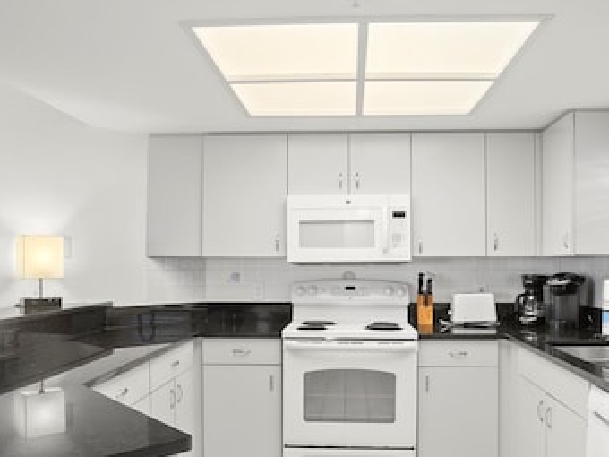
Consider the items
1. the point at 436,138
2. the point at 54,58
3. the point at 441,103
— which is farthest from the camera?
the point at 436,138

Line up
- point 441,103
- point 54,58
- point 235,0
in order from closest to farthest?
1. point 235,0
2. point 54,58
3. point 441,103

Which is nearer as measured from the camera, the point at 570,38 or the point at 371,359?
the point at 570,38

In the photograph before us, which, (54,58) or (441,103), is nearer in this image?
(54,58)

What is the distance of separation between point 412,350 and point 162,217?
5.99 feet

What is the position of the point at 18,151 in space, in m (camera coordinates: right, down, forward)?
(-1.66, -0.44, 3.46)

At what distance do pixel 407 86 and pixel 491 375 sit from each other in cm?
172

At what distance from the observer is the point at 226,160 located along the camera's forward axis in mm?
3806

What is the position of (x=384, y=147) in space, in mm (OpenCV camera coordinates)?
(512, -510, 3718)

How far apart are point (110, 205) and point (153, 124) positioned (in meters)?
0.65

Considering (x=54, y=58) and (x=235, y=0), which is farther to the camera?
(x=54, y=58)

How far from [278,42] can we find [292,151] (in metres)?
1.41

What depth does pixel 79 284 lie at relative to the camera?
3727 mm

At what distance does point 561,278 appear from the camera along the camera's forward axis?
3.53 meters

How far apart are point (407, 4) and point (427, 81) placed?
0.84 meters

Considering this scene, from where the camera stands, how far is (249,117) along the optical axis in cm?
340

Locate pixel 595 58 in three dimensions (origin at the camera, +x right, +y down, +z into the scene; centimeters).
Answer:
(120, -70, 239)

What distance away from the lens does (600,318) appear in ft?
10.9

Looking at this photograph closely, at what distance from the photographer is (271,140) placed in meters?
3.79

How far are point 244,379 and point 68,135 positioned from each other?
1.88m

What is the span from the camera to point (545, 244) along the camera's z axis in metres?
3.52

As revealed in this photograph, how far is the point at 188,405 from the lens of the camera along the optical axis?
3.34m

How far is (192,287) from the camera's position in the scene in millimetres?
4059
